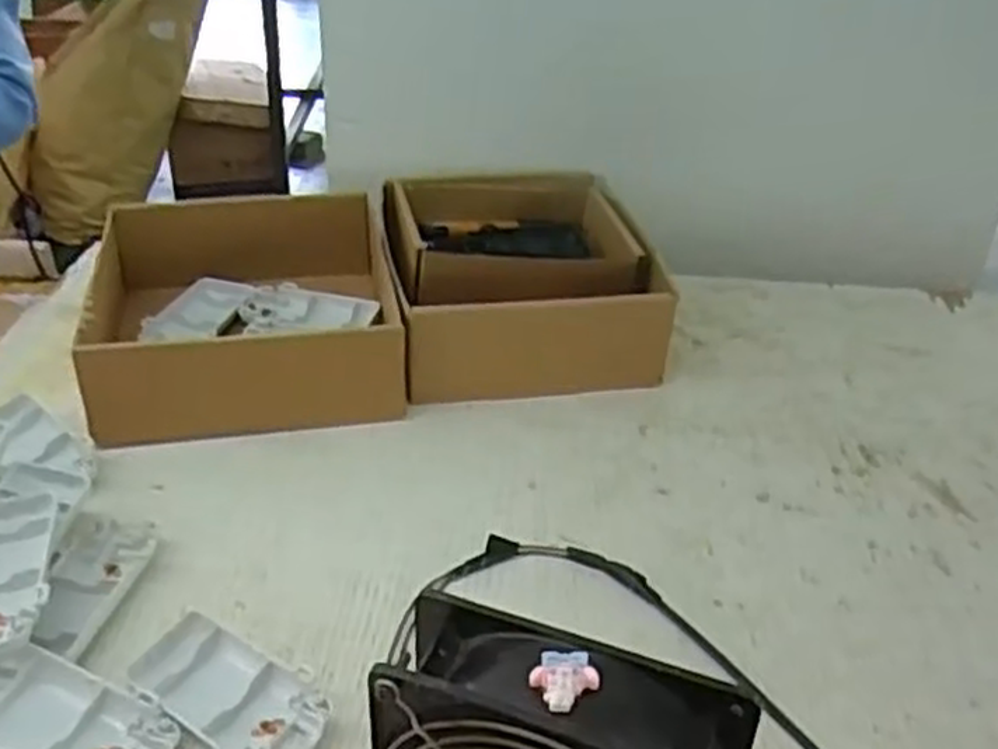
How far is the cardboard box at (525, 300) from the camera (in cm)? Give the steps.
Edges: (394, 289), (675, 289)
Real span ≈ 20.3 cm
Span in the image = 675 − 394 = 281 px
Focal length ≈ 970 px
Distance from the camera = focal length × real span ÷ span in the image = 970 × 20.3 ÷ 281 = 70.1 cm
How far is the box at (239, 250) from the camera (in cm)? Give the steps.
Edges: (76, 328), (404, 328)
Real span ≈ 22.1 cm
Span in the image = 404 − 76 = 328 px
Distance from the camera = focal length × real span ÷ span in the image = 970 × 22.1 ÷ 328 = 65.4 cm
